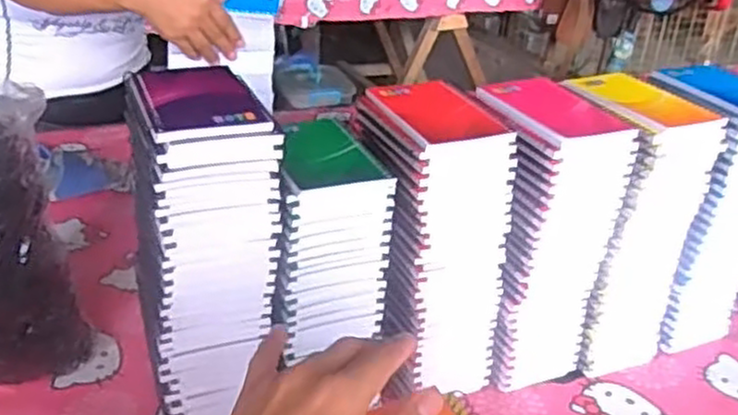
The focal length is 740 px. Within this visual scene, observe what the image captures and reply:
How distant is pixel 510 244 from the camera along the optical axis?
0.669 m

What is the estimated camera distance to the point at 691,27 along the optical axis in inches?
95.93

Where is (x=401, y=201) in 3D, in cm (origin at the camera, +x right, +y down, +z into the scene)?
(2.7, -0.5, 61.8)

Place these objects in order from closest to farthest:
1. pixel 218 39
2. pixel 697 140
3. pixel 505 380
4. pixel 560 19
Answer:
1. pixel 697 140
2. pixel 505 380
3. pixel 218 39
4. pixel 560 19

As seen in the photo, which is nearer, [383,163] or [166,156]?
[166,156]

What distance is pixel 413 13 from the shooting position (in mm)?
2643

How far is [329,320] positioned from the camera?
0.647 metres

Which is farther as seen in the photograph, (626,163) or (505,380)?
(505,380)

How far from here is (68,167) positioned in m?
1.071

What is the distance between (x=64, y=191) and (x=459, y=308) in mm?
633

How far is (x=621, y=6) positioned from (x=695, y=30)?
0.886ft

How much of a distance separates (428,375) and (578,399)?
163 mm

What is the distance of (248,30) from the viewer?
94.6cm

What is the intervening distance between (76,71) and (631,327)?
98.3 centimetres

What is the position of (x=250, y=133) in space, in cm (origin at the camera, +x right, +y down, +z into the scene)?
(-8.4, -5.2, 52.6)

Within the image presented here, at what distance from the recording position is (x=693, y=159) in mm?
678

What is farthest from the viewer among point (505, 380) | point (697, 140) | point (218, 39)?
point (218, 39)

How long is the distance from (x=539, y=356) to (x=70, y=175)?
0.701 m

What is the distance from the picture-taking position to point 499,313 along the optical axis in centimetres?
71.4

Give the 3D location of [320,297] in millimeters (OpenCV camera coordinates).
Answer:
(-41, 76, 632)

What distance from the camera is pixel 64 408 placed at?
0.709m

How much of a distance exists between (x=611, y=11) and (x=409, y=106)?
7.162 feet
